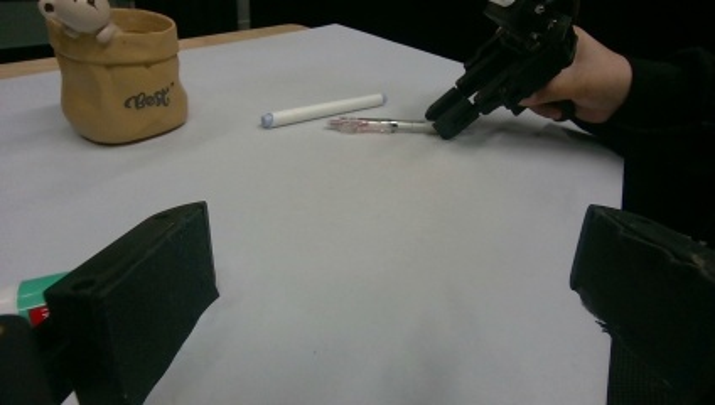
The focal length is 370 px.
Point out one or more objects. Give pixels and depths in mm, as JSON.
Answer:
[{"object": "pen", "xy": [371, 125], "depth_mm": 346}]

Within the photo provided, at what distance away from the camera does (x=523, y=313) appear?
7.93 inches

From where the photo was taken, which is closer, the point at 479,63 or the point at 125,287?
the point at 125,287

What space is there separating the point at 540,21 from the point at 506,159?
11.8cm

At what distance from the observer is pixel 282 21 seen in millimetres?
1475

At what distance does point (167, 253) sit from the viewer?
7.1 centimetres

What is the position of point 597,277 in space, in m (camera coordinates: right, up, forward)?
(0.052, -0.016, 0.079)

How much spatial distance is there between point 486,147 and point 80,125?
1.111 ft

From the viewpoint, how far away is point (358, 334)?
0.17 meters

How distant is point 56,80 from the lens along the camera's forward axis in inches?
13.34

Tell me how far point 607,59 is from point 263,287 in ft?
1.15

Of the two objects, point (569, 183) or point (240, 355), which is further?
point (569, 183)

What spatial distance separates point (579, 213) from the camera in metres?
0.29

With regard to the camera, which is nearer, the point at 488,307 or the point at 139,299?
the point at 139,299

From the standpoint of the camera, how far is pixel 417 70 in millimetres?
525

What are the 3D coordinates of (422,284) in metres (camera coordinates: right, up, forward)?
(0.037, -0.046, 0.207)

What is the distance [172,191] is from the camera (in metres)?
0.24

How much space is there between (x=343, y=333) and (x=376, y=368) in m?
0.02
